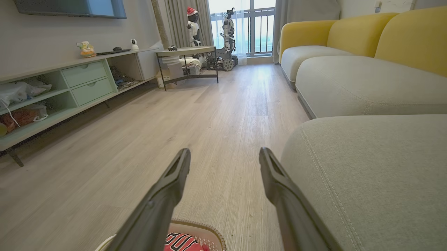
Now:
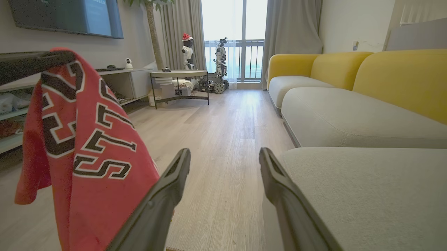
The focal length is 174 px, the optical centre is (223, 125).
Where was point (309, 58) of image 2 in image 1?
[325, 24]
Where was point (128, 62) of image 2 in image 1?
[134, 43]
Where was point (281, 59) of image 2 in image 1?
[294, 28]
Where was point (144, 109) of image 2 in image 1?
[153, 92]
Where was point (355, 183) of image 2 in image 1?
[385, 153]
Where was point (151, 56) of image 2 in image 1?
[155, 35]
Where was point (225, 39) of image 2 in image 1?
[232, 10]
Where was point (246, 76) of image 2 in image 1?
[256, 49]
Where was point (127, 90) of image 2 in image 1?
[135, 72]
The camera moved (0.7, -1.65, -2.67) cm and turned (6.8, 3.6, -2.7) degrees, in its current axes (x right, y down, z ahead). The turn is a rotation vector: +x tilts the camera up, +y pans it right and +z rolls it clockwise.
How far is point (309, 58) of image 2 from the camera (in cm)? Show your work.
Match in image 1: (325, 24)
Lens distortion: small
Without the rotation = (325, 24) rotated by (-6.8, -3.6, 2.7) degrees = (309, 57)
Shift in y = 57 - 58 = -1 px, too small to triangulate
Depth by eye ≈ 258.9 cm
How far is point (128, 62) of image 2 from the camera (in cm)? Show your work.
Match in image 1: (134, 43)
Lens distortion: small
Without the rotation = (134, 43) rotated by (-6.8, -3.6, 2.7) degrees = (128, 61)
Shift in y = 61 - 62 = -1 px, too small to triangulate
Depth by eye ≈ 246.1 cm
